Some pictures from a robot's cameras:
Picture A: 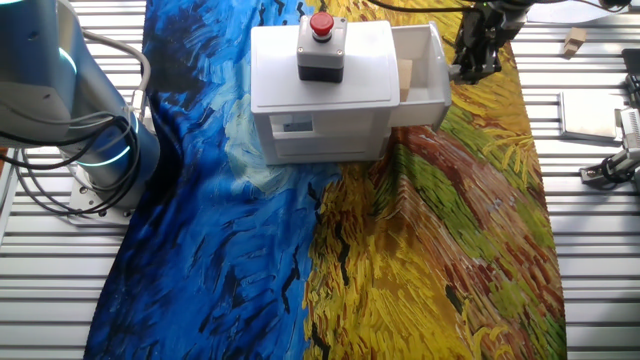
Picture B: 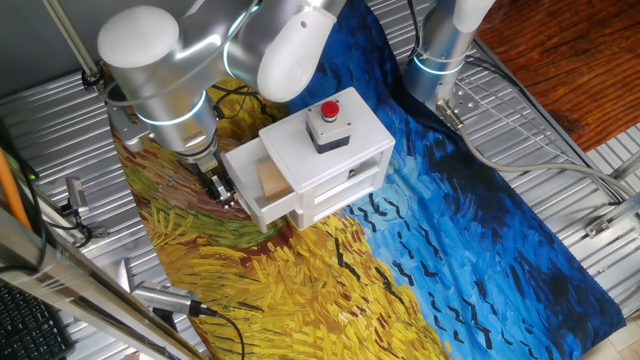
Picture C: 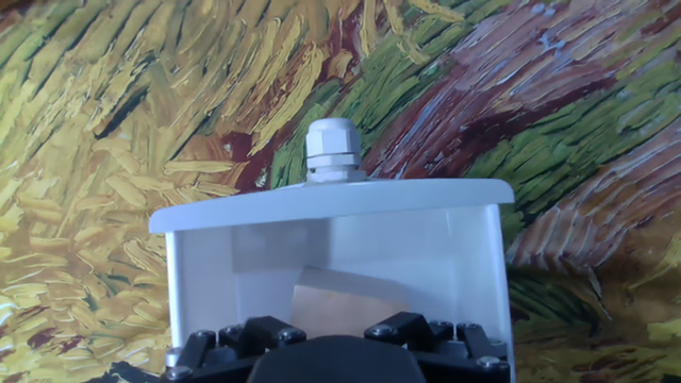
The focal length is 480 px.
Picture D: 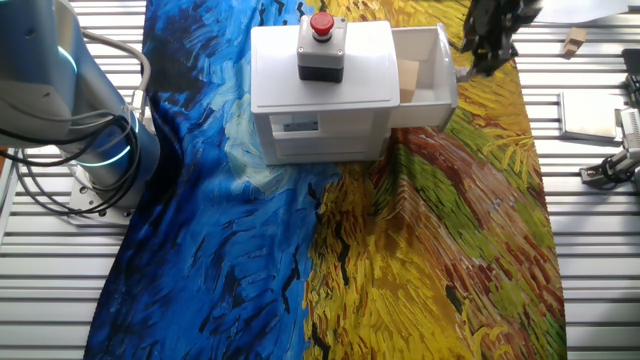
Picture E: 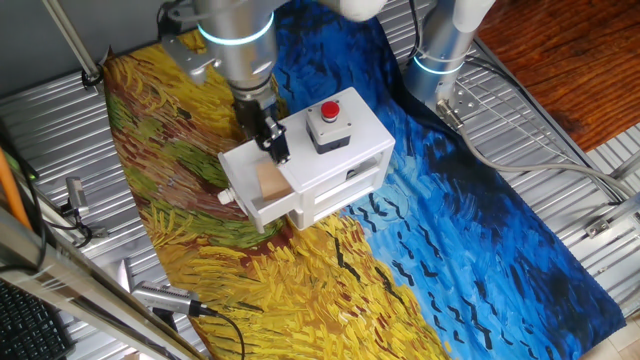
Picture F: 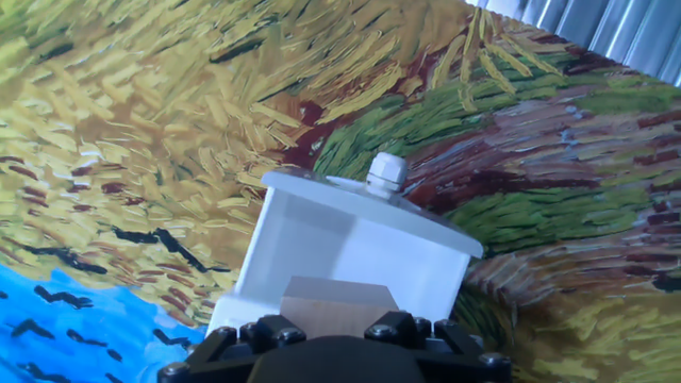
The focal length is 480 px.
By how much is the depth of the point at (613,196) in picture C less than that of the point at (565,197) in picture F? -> 0.123 m.
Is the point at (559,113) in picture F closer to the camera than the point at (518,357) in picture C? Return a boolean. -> False
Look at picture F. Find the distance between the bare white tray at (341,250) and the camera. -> 0.433 m.
